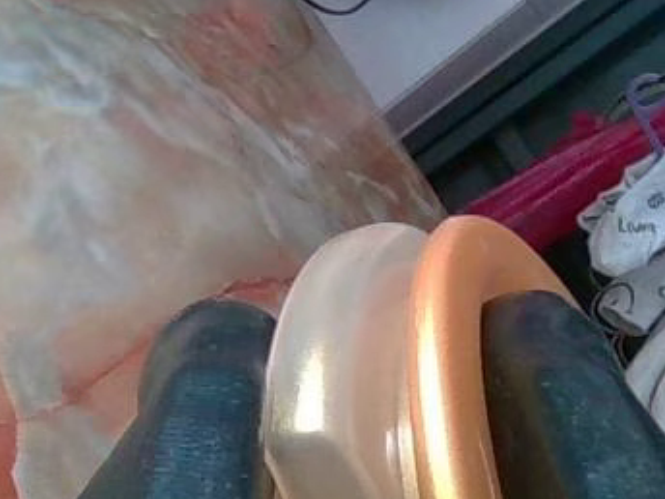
Q: Which is more close to camera, the point at <126, 144> or the point at <20, 470>?
A: the point at <20, 470>
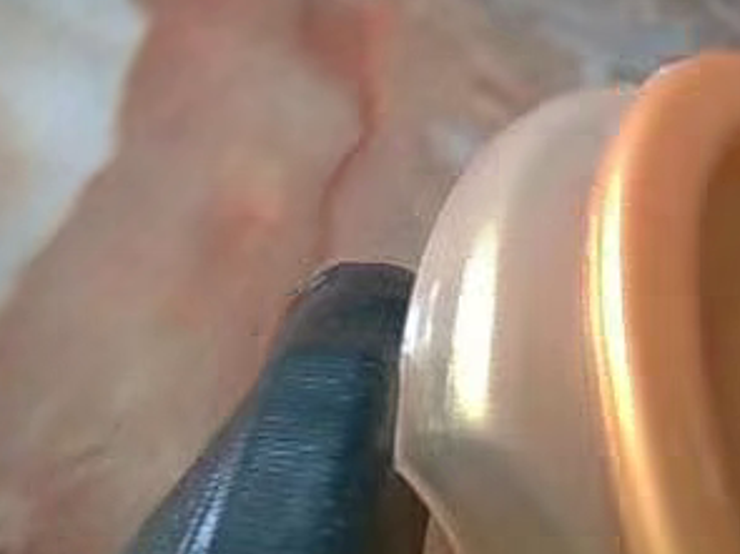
Q: Which is more close to camera, the point at <583, 46> or the point at <134, 3>?
A: the point at <134, 3>
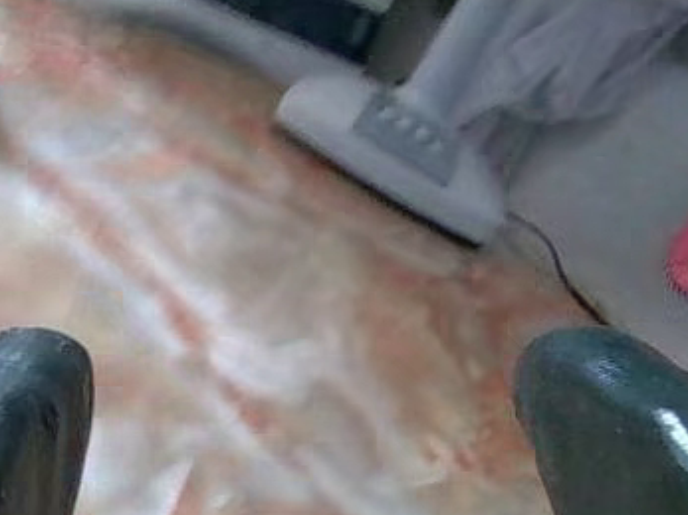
Q: Which is more close to camera, the point at <421, 292> or the point at <447, 395>?
A: the point at <447, 395>
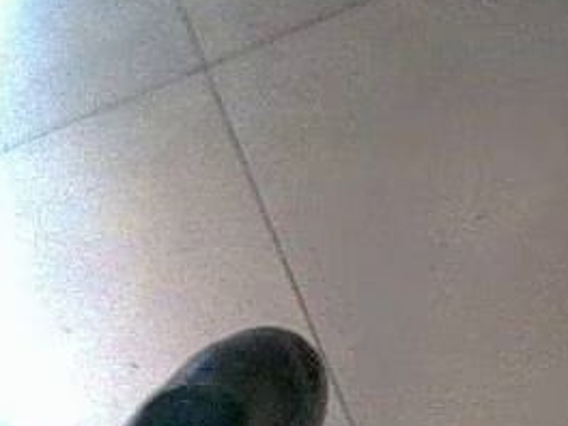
Q: Which is more close to camera, the point at <375, 388> or the point at <218, 366>?
A: the point at <218, 366>
